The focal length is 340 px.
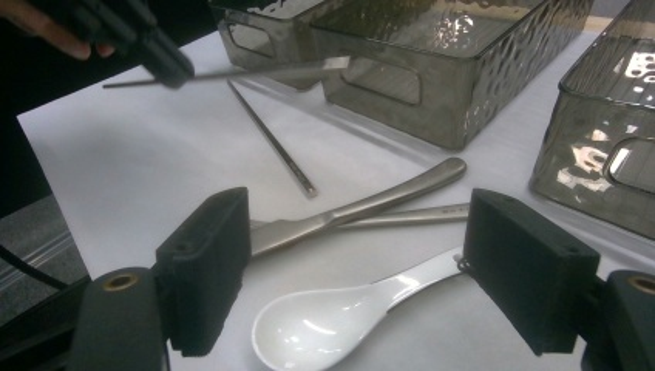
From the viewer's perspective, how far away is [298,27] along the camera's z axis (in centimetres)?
31.6

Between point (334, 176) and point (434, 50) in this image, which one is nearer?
point (334, 176)

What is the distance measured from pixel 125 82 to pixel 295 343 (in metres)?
0.434

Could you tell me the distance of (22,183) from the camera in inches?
46.81

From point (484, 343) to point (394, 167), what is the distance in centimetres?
13.5

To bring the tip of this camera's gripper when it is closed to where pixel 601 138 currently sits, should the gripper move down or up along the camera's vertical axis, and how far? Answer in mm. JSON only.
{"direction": "up", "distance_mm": 33}

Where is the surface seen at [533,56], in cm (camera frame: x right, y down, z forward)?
(17.4, -11.0, 28.0)

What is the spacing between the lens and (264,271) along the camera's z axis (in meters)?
0.213

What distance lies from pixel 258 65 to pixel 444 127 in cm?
24.0

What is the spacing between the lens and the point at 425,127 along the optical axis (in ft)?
0.855

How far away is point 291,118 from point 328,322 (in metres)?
0.212

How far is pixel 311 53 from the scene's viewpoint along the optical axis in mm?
340

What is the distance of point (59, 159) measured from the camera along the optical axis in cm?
34.3

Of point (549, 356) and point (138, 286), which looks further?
point (549, 356)

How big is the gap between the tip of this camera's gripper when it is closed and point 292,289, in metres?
0.108

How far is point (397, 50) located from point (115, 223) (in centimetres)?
25.3

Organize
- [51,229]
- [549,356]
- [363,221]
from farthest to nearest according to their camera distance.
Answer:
1. [51,229]
2. [363,221]
3. [549,356]

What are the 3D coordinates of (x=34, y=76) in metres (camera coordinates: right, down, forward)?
(-0.856, -0.324, 0.978)

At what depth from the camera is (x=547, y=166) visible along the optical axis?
0.200 meters

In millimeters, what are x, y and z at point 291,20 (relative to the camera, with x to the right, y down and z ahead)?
(-32, -154, 309)

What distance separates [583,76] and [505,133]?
70mm

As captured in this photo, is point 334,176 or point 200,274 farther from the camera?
point 334,176

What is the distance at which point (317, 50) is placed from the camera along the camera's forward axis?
0.300m

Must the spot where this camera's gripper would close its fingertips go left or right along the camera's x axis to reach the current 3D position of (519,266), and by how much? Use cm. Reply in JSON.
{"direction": "right", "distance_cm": 3.6}

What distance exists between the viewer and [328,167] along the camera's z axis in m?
0.272

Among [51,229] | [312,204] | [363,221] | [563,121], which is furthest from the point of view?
[51,229]

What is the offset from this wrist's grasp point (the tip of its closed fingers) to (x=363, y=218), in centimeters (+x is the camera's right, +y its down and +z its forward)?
(1.6, 1.3, 11.2)
